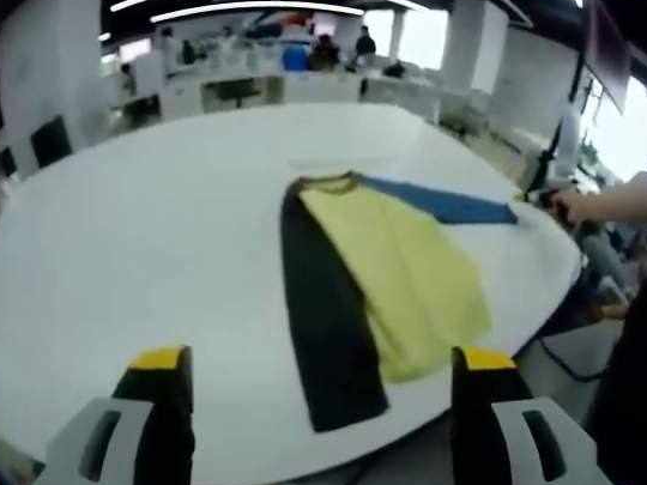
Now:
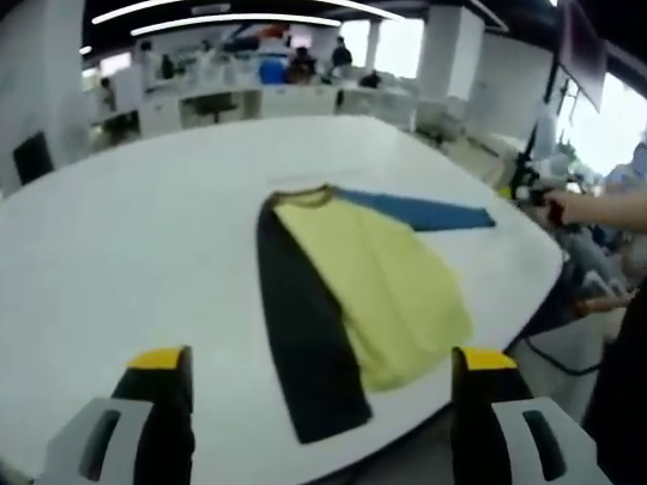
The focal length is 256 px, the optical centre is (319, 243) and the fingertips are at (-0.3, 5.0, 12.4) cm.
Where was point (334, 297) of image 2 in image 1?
[358, 285]
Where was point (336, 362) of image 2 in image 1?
[357, 352]
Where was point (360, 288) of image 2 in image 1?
[383, 277]
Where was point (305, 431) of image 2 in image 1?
[320, 420]
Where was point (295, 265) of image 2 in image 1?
[319, 251]
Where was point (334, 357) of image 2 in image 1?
[356, 347]
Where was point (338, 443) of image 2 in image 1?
[353, 433]
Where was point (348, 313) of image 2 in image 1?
[370, 302]
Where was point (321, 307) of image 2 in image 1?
[345, 294]
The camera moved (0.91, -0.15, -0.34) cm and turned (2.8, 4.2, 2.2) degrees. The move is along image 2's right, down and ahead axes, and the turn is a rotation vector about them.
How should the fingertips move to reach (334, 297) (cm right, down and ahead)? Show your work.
In image 1: (358, 285)
Lens distortion: small
With the camera's turn undone = (358, 285) rotated by (-2.8, -4.2, -2.2) degrees = (341, 296)
Parallax in x = 341 - 334 = 7 px, too small to triangulate
Depth by eye ≈ 34.8 cm
Right of the camera ≈ 2.1 cm
Down from the camera ≈ 7.5 cm
From the fingertips = (right, down, depth) - fingertips = (2.1, 7.5, 34.8) - (-0.3, 5.0, 12.4) = (2.4, 2.5, 22.4) cm
Between the fingers? no
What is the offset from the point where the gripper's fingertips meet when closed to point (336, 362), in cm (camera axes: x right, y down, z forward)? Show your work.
In image 1: (357, 352)
Lens distortion: small
With the camera's turn undone = (357, 352) rotated by (-2.8, -4.2, -2.2) degrees = (343, 365)
Parallax in x = 343 - 336 = 7 px, too small to triangulate
Depth by eye ≈ 28.4 cm
Right of the camera ≈ 2.0 cm
Down from the camera ≈ 14.3 cm
From the fingertips = (right, down, depth) - fingertips = (2.0, 14.3, 28.4) - (-0.3, 5.0, 12.4) = (2.3, 9.3, 16.0) cm
Between the fingers? no
